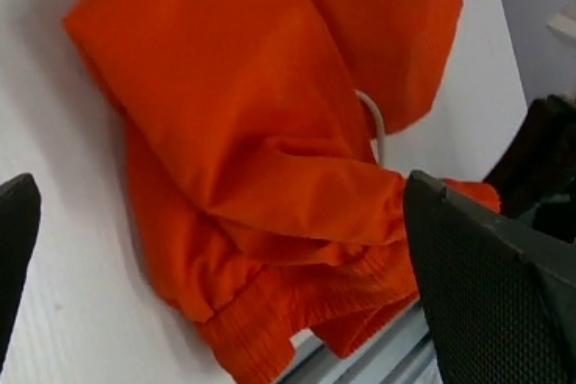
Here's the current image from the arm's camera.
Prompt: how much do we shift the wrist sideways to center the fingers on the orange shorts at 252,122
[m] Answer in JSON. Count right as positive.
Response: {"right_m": 0.016}

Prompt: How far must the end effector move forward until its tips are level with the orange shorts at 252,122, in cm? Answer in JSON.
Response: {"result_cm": 10.8}

